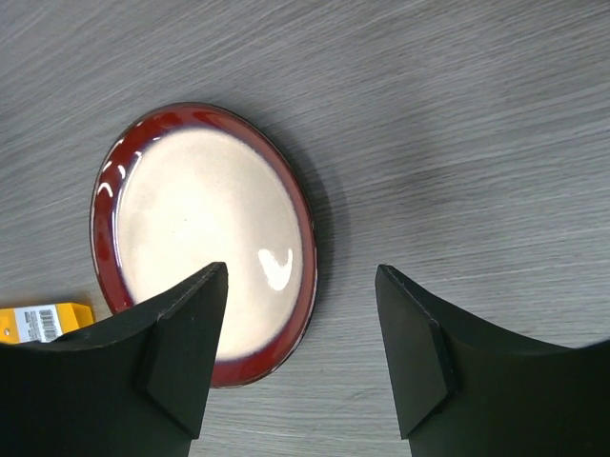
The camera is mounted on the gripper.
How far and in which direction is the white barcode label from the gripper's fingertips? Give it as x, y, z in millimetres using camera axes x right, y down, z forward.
[-251, 74, 202]
